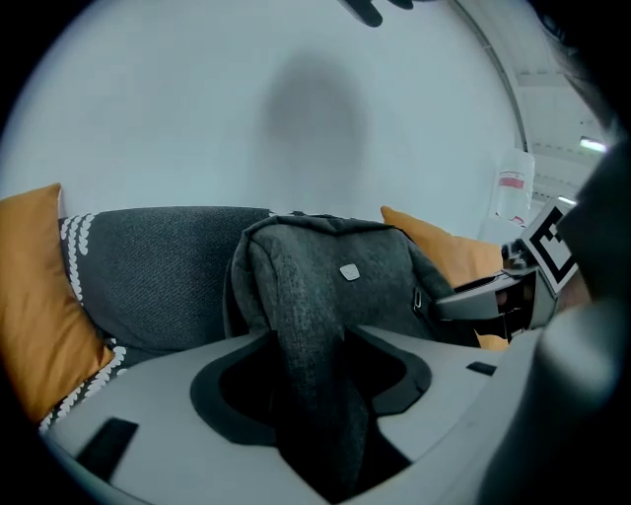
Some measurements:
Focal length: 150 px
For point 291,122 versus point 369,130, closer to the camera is point 291,122.
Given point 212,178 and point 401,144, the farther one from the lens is point 401,144.
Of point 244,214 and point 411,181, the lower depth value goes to point 244,214.
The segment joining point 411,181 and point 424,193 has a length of 83 mm.
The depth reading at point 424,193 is 420 mm.
